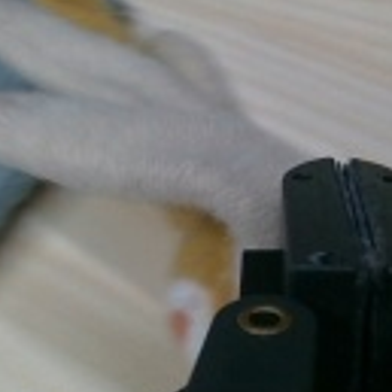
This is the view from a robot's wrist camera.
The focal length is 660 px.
**Question:** Next, the distance between the spot at (268, 229) and the spot at (95, 365). Use m. Use a full sentence.
**Answer:** The distance separating the spot at (268, 229) and the spot at (95, 365) is roughly 0.063m.

**Question:** Report the depth value at the spot at (95, 365). Use m. Use a full sentence.
**Answer:** From the viewpoint of this photo, the spot at (95, 365) is 0.176m away.

**Question:** If I'm looking through this camera, how far away is the spot at (360, 387) in m? Tell me briefly.
**Answer:** From the lens, the spot at (360, 387) is about 0.085m away.

**Question:** If you measured from the camera, would the spot at (354, 241) or the spot at (50, 332) be closer? Use a full sentence.
**Answer:** The spot at (354, 241) and the spot at (50, 332) differ in depth, and the closer of them is the spot at (354, 241).

**Question:** Which is nearer in depth, the spot at (268, 229) or the spot at (350, 299)? Use a full sentence.
**Answer:** Between the spot at (268, 229) and the spot at (350, 299), the one closer to the camera is the spot at (350, 299).

**Question:** Quick check: how far is the spot at (50, 332) from the spot at (350, 299) in m? Use a full sentence.
**Answer:** As the crow flies, the spot at (50, 332) to the spot at (350, 299) is 0.118m.

